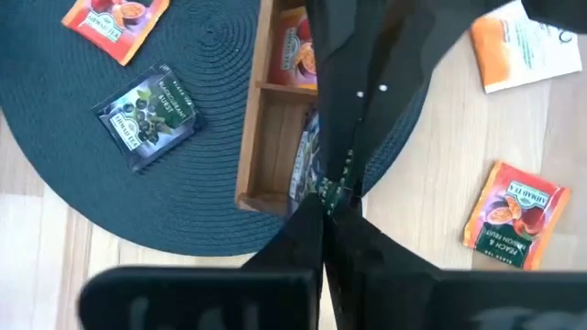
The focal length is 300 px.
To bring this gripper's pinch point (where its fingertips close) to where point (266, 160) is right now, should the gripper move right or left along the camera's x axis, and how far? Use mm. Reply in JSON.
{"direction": "left", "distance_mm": 33}

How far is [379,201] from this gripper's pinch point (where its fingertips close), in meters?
0.15

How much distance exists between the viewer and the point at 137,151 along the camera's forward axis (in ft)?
0.82

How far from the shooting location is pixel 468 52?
247 mm

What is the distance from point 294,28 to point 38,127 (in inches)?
9.36

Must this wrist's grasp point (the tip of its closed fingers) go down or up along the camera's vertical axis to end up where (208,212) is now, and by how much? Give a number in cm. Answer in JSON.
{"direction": "down", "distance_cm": 2.3}

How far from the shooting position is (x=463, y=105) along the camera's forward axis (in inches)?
9.76

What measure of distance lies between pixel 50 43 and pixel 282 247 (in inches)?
12.04

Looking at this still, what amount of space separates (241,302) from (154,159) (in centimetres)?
24.5

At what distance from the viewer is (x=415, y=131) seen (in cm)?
24.9

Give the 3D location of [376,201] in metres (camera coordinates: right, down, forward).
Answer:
(0.070, 0.032, 0.251)

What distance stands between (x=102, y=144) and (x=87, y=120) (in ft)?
0.08

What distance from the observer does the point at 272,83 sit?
21.8 cm

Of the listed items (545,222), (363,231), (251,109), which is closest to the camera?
(363,231)

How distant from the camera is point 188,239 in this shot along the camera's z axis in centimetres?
25.2

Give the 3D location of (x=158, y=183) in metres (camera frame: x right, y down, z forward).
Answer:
(-0.116, 0.018, 0.254)

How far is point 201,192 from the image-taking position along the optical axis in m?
0.25

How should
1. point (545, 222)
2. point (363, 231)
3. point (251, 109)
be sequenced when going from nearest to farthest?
1. point (363, 231)
2. point (251, 109)
3. point (545, 222)

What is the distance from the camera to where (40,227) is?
25.9 cm

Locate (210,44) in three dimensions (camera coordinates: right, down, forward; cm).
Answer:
(-7.1, -10.1, 25.2)

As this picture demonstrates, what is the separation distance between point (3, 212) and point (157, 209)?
140mm

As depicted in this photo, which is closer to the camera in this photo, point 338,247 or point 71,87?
point 338,247

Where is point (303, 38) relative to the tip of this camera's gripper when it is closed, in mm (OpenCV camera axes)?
(-4, -104, 95)

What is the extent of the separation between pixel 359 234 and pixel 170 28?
0.830 ft

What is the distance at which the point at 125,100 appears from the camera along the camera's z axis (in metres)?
0.25

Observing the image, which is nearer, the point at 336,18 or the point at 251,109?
the point at 336,18
